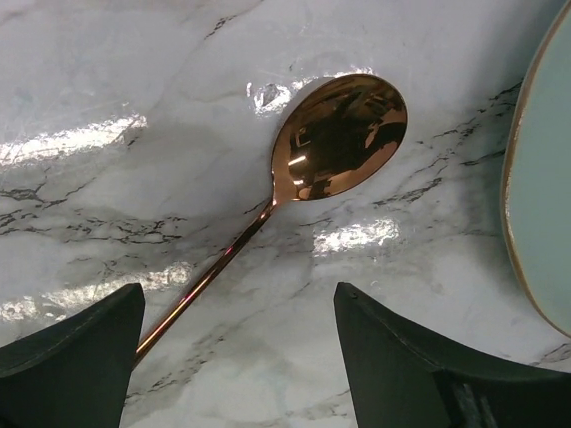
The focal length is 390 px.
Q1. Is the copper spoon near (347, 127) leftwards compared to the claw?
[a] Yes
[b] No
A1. [b]

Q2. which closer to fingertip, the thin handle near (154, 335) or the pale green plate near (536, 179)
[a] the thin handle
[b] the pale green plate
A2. [a]

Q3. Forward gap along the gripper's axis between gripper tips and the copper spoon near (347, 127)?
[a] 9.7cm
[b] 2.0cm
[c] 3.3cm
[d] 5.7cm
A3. [c]

